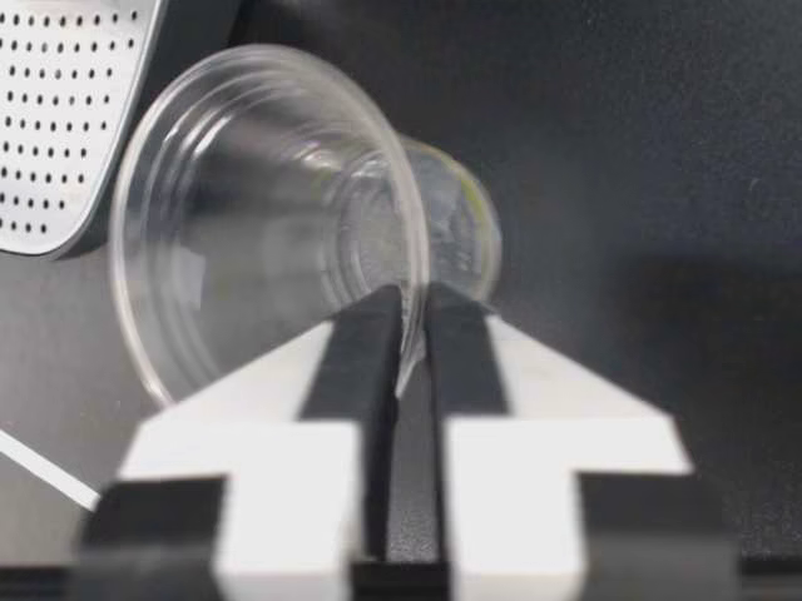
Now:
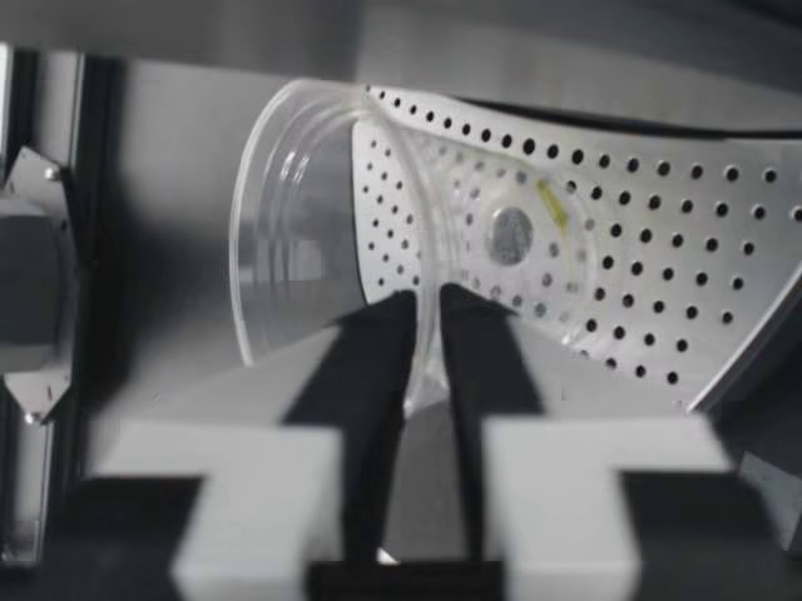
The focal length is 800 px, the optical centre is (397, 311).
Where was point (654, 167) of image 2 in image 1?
[57, 19]
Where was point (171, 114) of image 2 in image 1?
out of view
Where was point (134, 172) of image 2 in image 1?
out of view
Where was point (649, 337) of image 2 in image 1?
[68, 152]
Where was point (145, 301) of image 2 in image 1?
out of view
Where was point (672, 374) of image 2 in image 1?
[83, 177]
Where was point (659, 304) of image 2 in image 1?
[72, 126]
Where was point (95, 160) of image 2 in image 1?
out of view
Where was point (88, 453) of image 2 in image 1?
out of view
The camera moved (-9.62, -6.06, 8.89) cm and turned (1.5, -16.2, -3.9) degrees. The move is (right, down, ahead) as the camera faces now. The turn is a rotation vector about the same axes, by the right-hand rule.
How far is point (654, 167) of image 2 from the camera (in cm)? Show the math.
Match in image 1: (57, 19)
Lens distortion: small
With the camera's turn undone = (57, 19) rotated by (-1.5, 16.2, 3.9) degrees = (321, 49)
Disparity in x = 321 - 654 = -333 px
Pixels from centre = 321 - 397 = -76 px
Depth = (focal length · move right - pixels from centre · move ahead) / disparity = (800 · (-9.62) - (-76) · 8.89) / (-333) = (-7696 - (-675.64)) / (-333) = -7020.36 / (-333) = 21.1 cm
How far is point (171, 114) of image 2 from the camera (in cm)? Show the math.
Match in image 1: out of view, so can't triangulate
Depth by eye ≈ 47.8 cm
